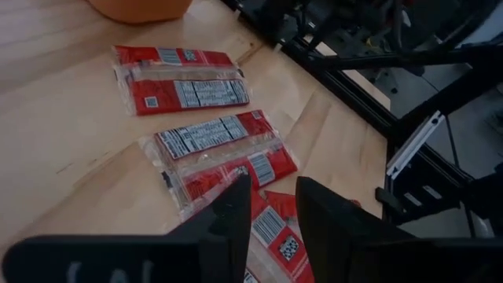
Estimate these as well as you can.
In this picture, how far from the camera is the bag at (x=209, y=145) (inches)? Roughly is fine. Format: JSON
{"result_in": 12}

